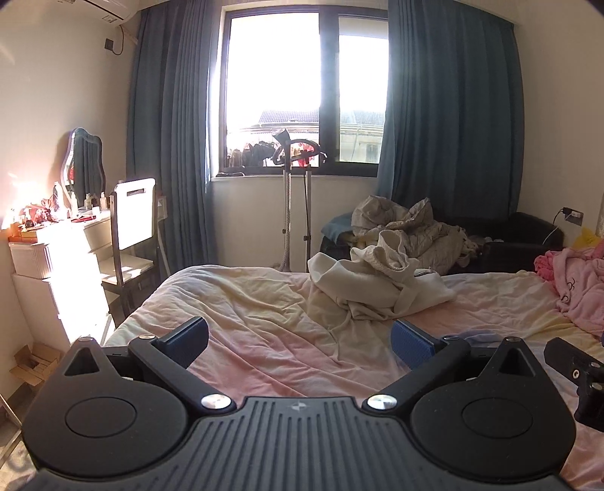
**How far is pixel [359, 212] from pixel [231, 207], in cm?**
91.1 centimetres

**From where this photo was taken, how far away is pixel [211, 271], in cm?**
81.3 centimetres

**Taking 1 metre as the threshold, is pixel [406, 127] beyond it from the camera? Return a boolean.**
true

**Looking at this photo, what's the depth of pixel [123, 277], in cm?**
135.8 centimetres

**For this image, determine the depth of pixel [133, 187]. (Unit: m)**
1.255 metres

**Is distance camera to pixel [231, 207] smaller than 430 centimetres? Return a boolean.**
true

